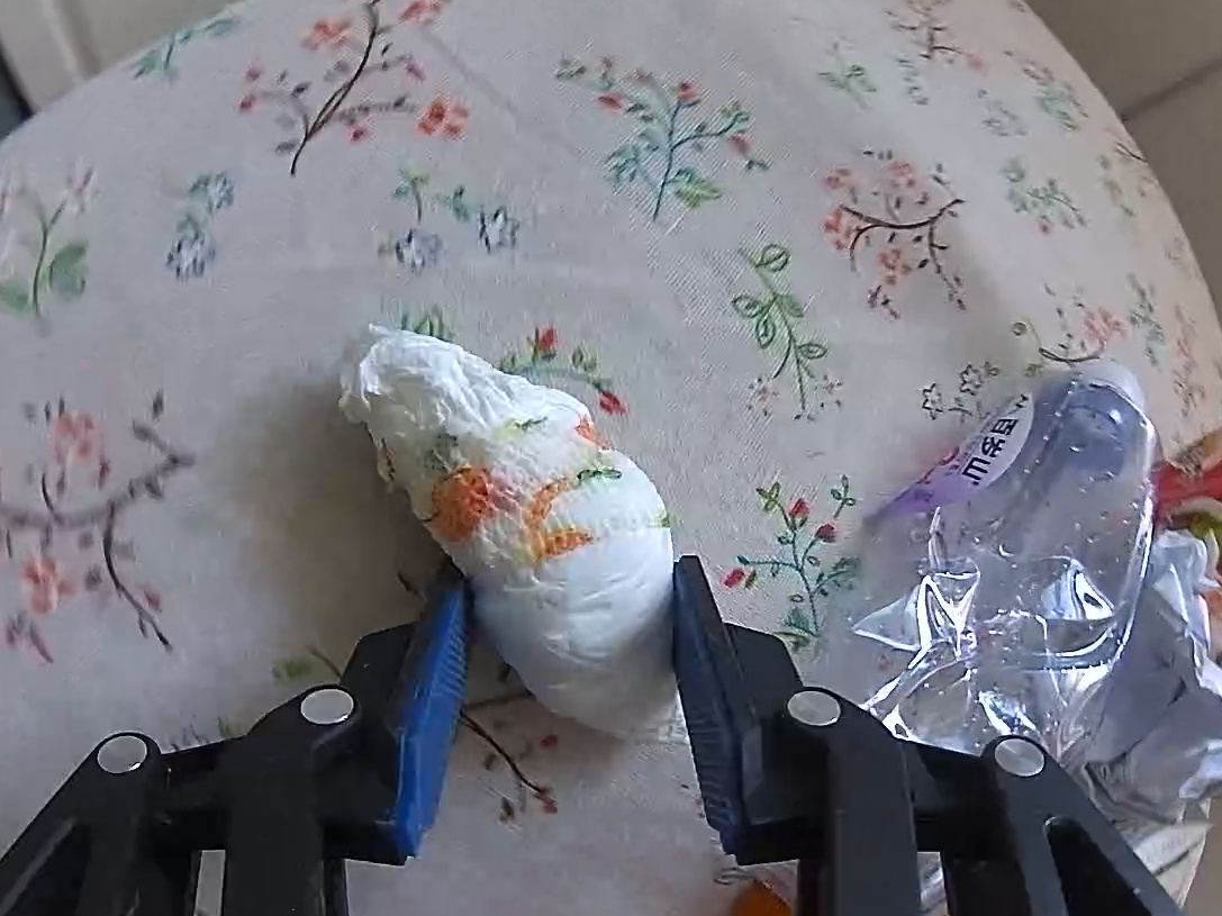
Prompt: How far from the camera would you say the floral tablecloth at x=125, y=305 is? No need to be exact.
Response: 12 centimetres

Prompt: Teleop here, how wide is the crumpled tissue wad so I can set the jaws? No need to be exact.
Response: 3 centimetres

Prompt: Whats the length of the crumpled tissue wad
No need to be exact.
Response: 8 centimetres

